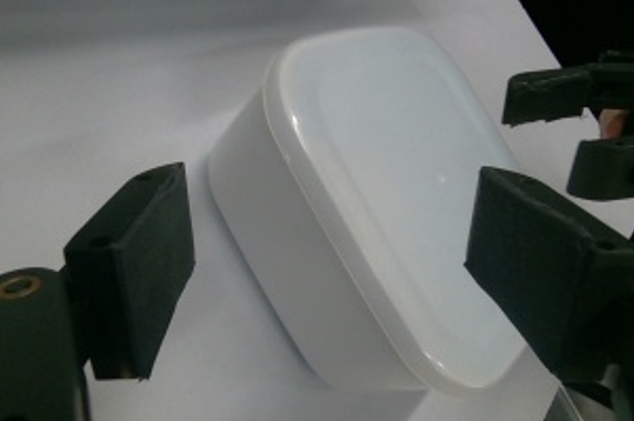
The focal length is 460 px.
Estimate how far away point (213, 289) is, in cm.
16.1
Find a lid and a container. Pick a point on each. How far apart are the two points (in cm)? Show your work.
Lid: at (386, 135), depth ≈ 14.8 cm
Container: at (352, 150), depth ≈ 13.5 cm
Offset in the image plane ≈ 1.4 cm
Depth offset = 14.8 - 13.5 = 1.3 cm
Distance = √(offset in the image plane² + depth offset²) = √(1.4² + 1.3²) = 1.9 cm
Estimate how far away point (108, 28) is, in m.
0.178
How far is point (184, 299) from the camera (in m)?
0.153
